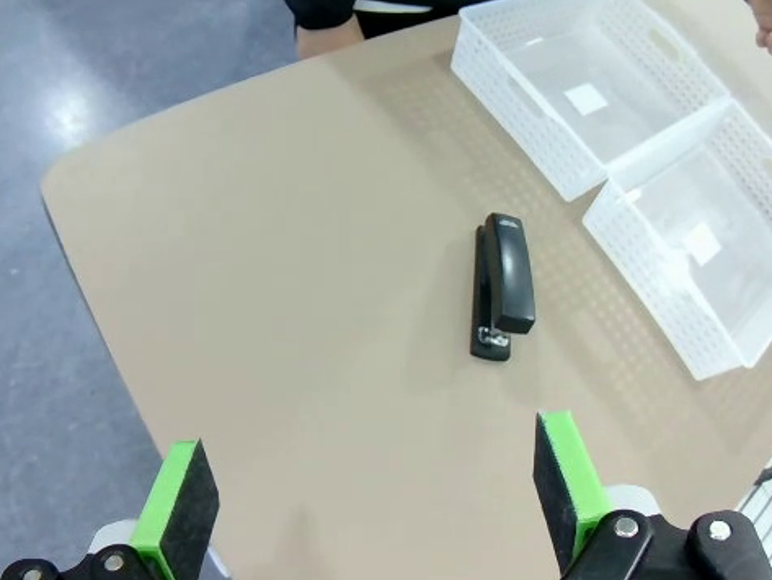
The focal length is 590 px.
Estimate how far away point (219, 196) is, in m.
0.491
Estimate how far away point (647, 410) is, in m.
0.456
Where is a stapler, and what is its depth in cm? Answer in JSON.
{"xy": [503, 288], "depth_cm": 42.6}
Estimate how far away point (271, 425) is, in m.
0.413
